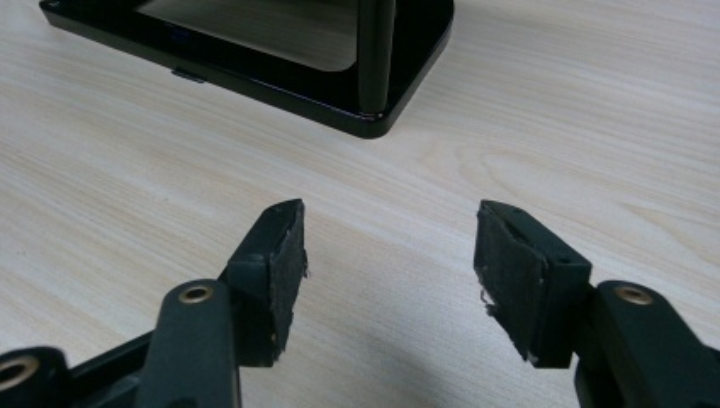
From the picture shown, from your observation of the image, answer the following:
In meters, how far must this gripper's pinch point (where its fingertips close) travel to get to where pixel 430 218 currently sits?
0.06

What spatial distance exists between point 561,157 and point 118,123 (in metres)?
0.24

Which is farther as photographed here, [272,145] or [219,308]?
[272,145]

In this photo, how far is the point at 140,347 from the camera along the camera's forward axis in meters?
0.06

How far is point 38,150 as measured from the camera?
191mm

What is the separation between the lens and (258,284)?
70 millimetres

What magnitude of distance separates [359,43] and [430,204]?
0.08 m

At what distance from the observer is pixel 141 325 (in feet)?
0.45

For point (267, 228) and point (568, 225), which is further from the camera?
point (568, 225)

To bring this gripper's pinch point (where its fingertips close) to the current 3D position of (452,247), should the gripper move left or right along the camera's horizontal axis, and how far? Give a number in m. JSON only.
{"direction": "right", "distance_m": 0.032}

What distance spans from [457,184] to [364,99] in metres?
0.06

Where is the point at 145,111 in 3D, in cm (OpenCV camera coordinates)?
(-12.3, -5.3, 21.0)

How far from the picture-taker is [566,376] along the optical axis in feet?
0.42

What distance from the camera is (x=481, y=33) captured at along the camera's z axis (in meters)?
0.27

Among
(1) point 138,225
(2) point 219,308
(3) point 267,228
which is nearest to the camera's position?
(2) point 219,308

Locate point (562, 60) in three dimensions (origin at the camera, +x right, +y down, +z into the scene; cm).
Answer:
(13.9, -9.8, 25.1)

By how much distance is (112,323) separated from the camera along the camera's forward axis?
0.452 feet

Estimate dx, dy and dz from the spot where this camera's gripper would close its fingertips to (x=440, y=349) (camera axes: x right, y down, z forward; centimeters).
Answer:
(2.1, 4.7, 2.2)

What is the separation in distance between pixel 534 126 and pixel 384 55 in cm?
9.9

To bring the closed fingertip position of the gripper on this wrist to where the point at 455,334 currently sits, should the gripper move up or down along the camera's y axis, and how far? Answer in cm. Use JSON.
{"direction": "down", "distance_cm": 4.2}

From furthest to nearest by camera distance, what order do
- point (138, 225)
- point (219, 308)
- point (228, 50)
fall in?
point (228, 50)
point (138, 225)
point (219, 308)

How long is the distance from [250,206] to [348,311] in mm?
68

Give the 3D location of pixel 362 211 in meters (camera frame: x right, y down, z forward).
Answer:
(0.001, 0.004, 0.171)

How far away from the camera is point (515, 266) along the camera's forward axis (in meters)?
0.08

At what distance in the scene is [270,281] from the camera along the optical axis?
0.07 meters
